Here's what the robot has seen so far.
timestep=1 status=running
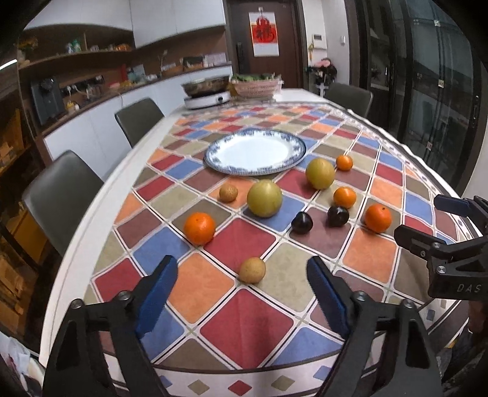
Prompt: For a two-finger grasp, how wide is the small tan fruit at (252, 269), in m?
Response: 0.03 m

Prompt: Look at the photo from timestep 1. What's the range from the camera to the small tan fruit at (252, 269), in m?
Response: 0.18 m

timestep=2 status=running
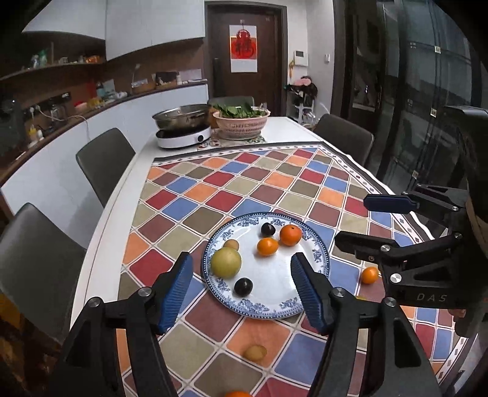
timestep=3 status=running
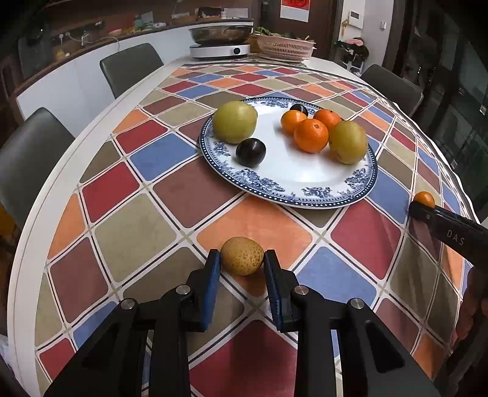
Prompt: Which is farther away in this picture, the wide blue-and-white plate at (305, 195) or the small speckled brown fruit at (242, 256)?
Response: the wide blue-and-white plate

